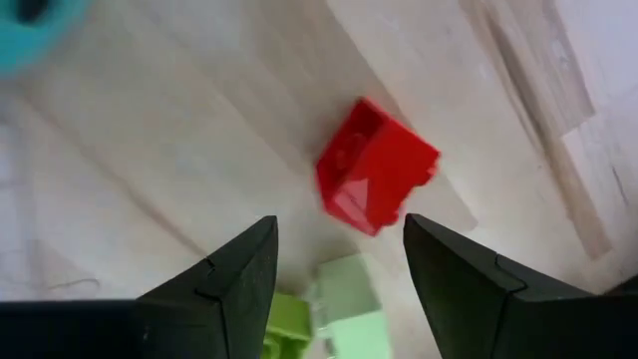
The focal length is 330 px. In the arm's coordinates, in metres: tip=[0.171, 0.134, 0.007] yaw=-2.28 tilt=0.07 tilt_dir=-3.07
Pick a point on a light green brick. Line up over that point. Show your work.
Light green brick: pixel (339, 300)
Where the gripper would land: (341, 205)
Gap right in the image ≈ -0.002 m
Gap up in the image ≈ -0.028 m
Image right, in the arm's axes = (cos(yaw), sin(yaw)) = (cos(-2.28), sin(-2.28)) = (-0.651, -0.759)
Image up, in the arm's axes = (-sin(yaw), cos(yaw)) = (0.759, -0.651)
Move = gap right × image right + gap up × image up = -0.002 × (-0.651, -0.759) + (-0.028) × (0.759, -0.651) = (-0.020, 0.020) m
New position = tip + move = (0.171, 0.134) + (-0.020, 0.020) = (0.151, 0.154) m
Distance to move = √((-0.020)² + 0.020²) = 0.028 m
Lined up before the move (within 0.02 m)? 0.028 ≥ 0.02, so no
